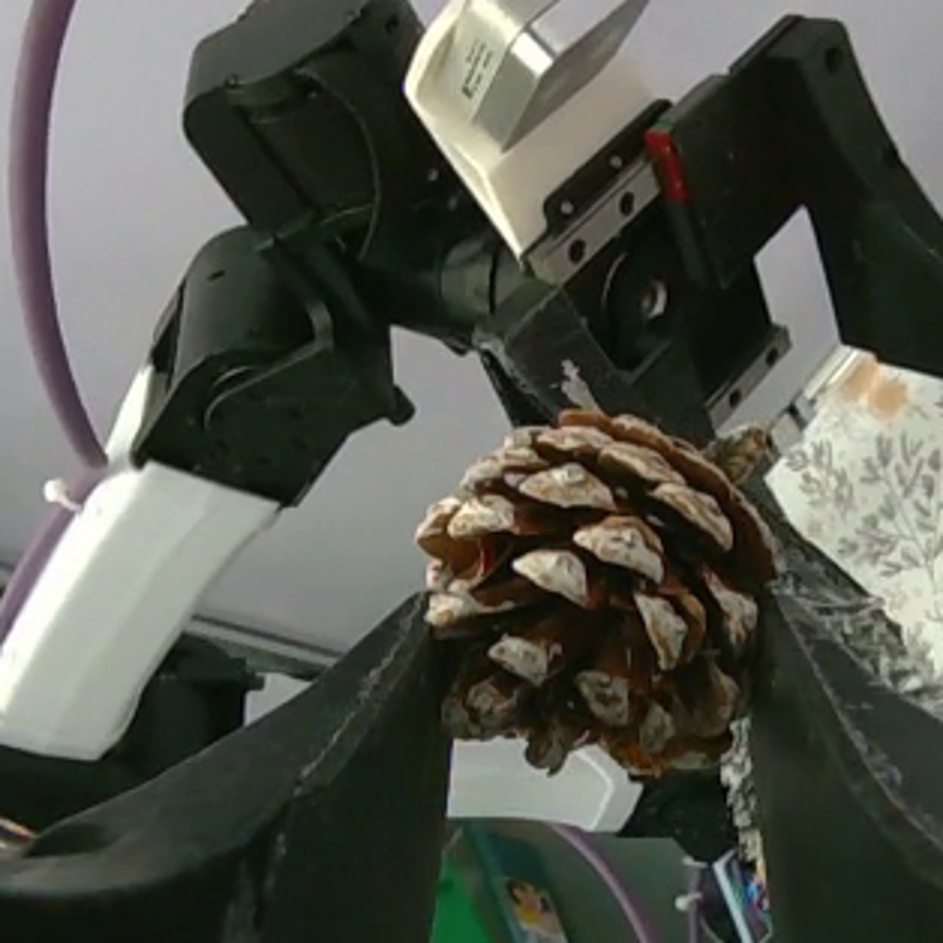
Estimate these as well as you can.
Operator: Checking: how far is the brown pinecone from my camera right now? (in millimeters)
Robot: Approx. 135 millimeters.
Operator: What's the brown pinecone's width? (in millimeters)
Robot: Approx. 38 millimeters.
